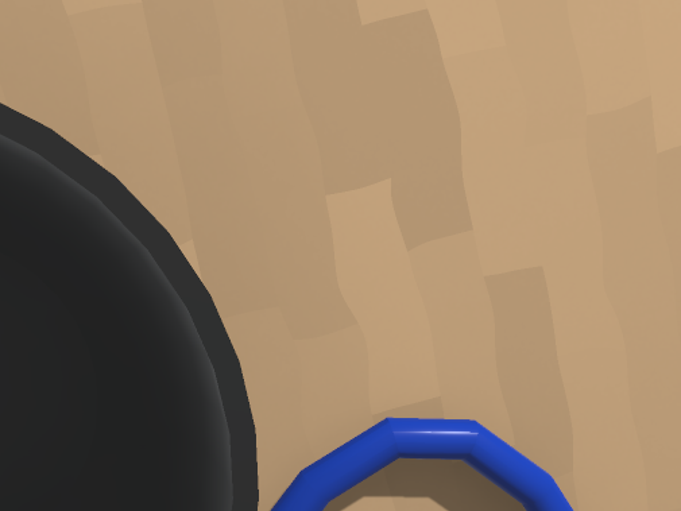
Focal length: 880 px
Depth reading at the surface at (469, 441), in centimeters? -> 14 cm
Between the surface at (246, 277) and the surface at (405, 333), what's the distance, in centimeters? -> 3 cm
How far is the surface at (572, 165) from where the picture was taken, in centimeters? -> 14 cm
What's the camera's distance to the surface at (246, 277), in centimeters? -> 14 cm
Estimate the camera's range to the surface at (677, 201). Measure in centimeters. -> 14 cm
Farther one, the surface at (484, 285) or the surface at (144, 299)? -> the surface at (484, 285)
